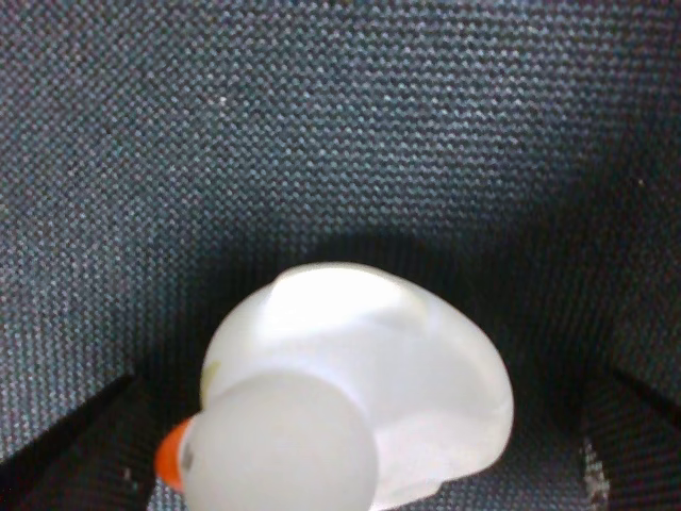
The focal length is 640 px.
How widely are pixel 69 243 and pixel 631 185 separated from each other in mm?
97

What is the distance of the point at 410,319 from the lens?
0.100 meters

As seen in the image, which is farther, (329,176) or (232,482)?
(329,176)

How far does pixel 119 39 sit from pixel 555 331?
0.090 metres

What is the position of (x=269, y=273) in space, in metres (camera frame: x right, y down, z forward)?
(-0.014, 0.002, 0.116)

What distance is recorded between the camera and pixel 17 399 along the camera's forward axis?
125mm

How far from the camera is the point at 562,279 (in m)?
0.116

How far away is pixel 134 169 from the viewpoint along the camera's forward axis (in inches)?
4.32

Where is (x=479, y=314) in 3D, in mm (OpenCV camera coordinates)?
(24, 10, 118)

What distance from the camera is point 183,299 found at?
118mm

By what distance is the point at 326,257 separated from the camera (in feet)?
0.376

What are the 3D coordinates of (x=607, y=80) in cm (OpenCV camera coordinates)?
(4.2, -2.9, 10.5)

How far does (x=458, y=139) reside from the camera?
10.8 cm

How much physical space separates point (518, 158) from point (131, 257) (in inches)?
2.73

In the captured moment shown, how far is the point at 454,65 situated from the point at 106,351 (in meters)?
0.081

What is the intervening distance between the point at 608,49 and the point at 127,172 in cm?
8.1

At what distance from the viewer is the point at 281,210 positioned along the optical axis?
112 mm

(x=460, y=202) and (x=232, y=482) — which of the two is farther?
(x=460, y=202)

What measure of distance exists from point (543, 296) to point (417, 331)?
30 mm

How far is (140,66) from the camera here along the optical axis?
0.342ft
